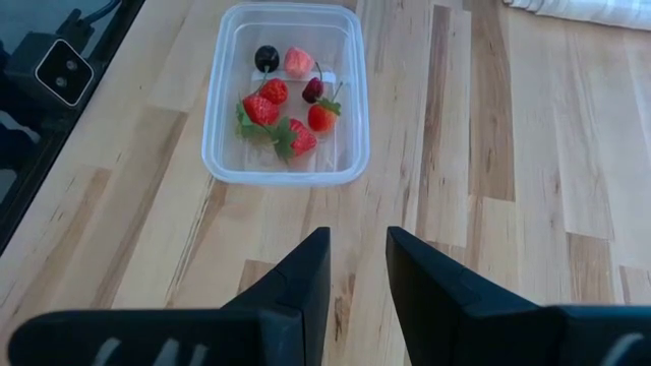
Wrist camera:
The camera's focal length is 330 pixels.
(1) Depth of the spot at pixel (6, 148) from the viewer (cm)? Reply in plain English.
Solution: In camera coordinates, the spot at pixel (6, 148) has a depth of 27.6 centimeters.
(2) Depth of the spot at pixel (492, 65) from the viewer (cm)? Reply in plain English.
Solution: In camera coordinates, the spot at pixel (492, 65) has a depth of 34.0 centimeters.
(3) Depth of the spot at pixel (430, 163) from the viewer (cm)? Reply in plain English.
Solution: In camera coordinates, the spot at pixel (430, 163) has a depth of 30.0 centimeters.
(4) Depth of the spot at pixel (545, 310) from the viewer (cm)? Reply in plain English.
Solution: In camera coordinates, the spot at pixel (545, 310) has a depth of 3.8 centimeters.
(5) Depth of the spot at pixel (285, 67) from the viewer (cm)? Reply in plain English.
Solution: In camera coordinates, the spot at pixel (285, 67) has a depth of 31.5 centimeters.
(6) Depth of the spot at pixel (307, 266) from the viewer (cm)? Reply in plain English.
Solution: In camera coordinates, the spot at pixel (307, 266) has a depth of 7.5 centimeters.
